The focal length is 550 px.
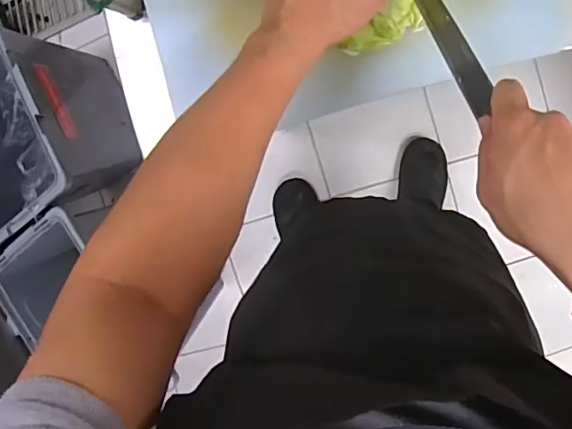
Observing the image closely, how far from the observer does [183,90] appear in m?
0.503

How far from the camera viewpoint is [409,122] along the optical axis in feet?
4.169

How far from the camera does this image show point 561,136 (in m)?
0.293

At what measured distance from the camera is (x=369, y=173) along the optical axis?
1334 millimetres

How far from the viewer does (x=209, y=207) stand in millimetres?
337

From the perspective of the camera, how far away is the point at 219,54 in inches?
19.32

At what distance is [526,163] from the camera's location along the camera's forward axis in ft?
0.949
